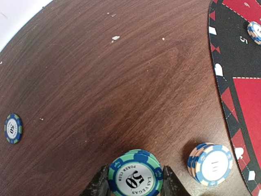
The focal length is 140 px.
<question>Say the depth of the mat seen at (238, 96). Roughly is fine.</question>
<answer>0.12 meters</answer>
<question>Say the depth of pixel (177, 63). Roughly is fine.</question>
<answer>0.14 meters</answer>
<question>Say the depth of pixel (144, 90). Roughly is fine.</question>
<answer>0.13 meters</answer>
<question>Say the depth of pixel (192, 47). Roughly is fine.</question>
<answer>0.14 meters</answer>
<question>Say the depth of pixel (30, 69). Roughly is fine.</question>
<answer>0.15 meters</answer>
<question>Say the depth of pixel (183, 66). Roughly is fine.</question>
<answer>0.14 meters</answer>
